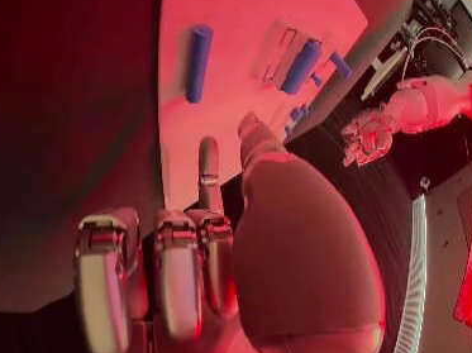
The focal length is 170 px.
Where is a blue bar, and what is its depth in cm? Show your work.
Location: (199, 62)
Endpoints: (192, 103), (203, 25)
Apparent span = √((203 − 192)² + (103 − 25)²) = 79 px
True span ≈ 5.3 cm
Distance from the camera = focal length × true span / apparent span = 170 × 5.3 / 79 = 11.4 cm
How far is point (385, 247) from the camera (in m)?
1.284
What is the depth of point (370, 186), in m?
1.366
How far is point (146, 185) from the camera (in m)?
0.211
